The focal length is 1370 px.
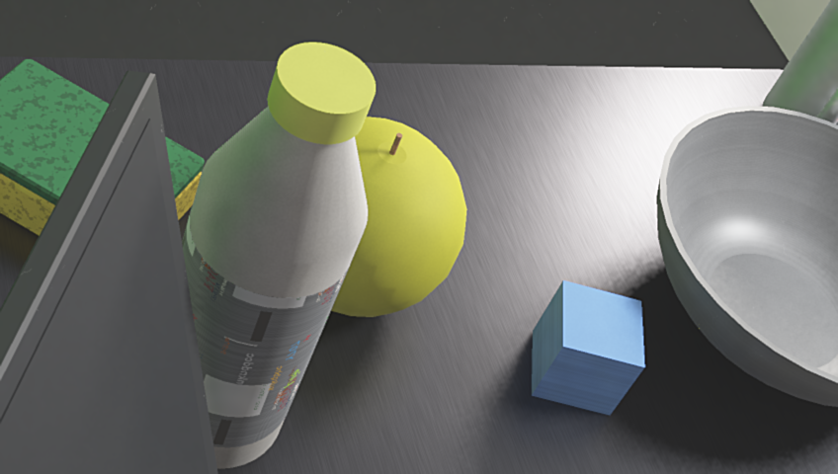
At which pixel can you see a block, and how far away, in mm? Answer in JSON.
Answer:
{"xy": [587, 348], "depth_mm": 561}

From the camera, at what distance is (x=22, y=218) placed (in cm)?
55.4

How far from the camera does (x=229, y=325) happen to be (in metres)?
0.450

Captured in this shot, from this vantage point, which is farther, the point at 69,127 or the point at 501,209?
the point at 501,209

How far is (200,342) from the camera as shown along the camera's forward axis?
463 millimetres

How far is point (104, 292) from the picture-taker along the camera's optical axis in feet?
1.145

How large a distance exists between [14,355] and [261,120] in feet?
0.460

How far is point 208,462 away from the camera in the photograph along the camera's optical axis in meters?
0.480

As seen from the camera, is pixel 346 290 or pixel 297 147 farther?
pixel 346 290

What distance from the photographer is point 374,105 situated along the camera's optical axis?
26.48 inches

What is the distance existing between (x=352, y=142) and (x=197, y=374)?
0.312 ft

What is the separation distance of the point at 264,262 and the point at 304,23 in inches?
67.61

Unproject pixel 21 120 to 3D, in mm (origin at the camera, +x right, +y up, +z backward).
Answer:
(-161, 47, -557)

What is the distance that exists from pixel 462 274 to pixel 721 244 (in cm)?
14.3

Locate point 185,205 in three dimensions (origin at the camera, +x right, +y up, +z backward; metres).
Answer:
(-0.099, 0.013, -0.582)

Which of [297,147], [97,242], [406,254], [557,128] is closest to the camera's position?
[97,242]

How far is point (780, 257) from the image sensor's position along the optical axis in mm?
684

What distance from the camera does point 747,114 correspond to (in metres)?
0.668
